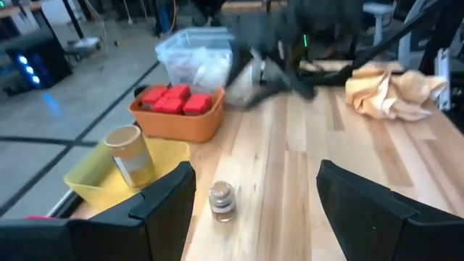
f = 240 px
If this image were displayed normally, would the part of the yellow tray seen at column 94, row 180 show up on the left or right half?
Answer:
Left
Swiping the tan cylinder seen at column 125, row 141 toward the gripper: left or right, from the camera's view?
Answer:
Right
